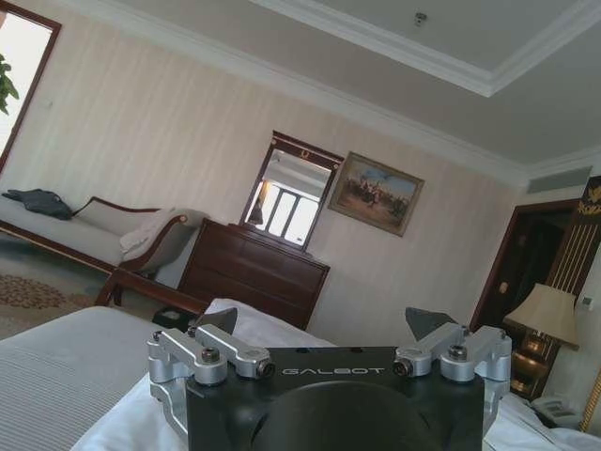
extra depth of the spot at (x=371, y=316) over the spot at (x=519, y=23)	153 cm
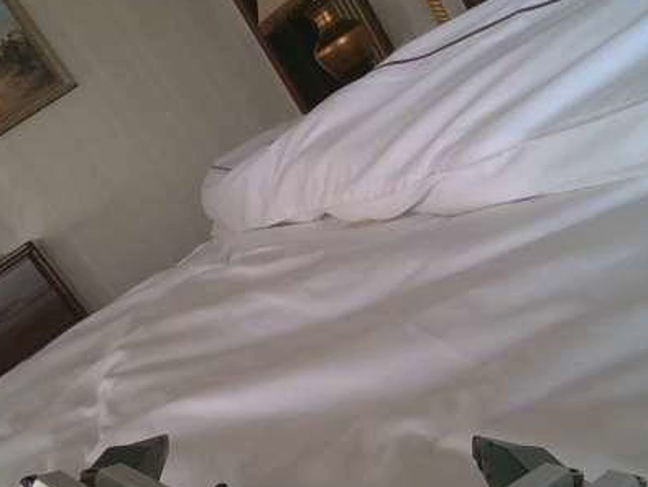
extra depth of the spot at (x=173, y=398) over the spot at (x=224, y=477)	14 cm
